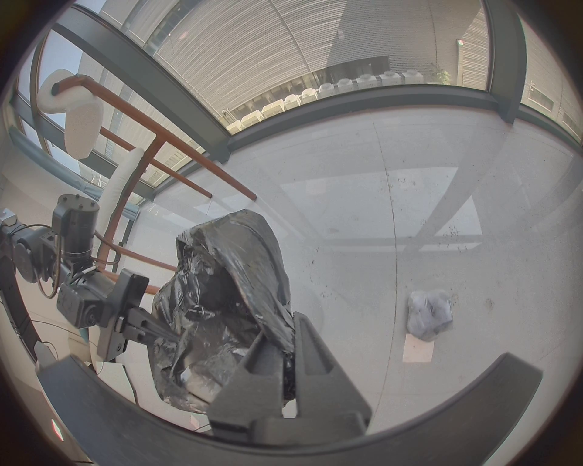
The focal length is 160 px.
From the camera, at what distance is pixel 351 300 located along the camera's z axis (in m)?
0.344

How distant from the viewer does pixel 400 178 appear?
1.246 feet

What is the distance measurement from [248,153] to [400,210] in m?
0.763

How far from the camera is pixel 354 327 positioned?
31.8 centimetres

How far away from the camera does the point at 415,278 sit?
0.293m

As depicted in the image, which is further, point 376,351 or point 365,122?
point 365,122

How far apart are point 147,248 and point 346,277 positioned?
5.173 ft

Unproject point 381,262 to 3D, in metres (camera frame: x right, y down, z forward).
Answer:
(0.218, 0.069, 0.341)

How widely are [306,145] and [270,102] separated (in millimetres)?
315

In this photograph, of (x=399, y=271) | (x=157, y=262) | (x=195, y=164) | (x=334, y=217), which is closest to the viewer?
(x=399, y=271)

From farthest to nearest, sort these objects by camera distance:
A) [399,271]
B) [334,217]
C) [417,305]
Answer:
[334,217]
[399,271]
[417,305]

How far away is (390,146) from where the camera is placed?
426 mm

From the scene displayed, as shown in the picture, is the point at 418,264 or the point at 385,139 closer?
the point at 418,264

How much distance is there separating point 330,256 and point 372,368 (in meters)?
0.294

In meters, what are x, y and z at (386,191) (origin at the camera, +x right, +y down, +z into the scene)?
(0.268, -0.118, 0.391)

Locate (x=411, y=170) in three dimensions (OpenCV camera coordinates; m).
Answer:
(0.356, -0.187, 0.371)

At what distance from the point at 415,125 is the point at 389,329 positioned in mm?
657

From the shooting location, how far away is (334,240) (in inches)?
16.33

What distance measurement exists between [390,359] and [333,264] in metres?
0.267

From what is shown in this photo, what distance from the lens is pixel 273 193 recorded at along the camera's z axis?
0.581 metres

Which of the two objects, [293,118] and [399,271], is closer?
[399,271]

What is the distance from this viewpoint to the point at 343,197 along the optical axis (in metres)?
0.445

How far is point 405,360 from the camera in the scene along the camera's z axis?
23.7cm
